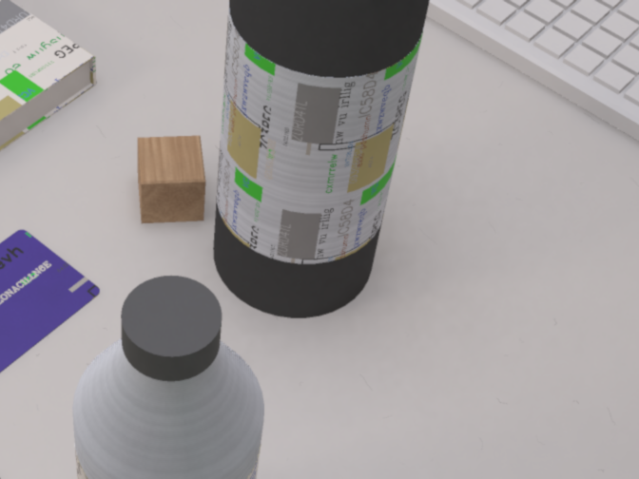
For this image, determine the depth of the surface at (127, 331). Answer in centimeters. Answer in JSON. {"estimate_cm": 38.5}
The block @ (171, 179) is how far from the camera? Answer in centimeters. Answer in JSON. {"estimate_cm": 60.7}
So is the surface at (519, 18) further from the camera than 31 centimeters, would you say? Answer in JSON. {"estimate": true}
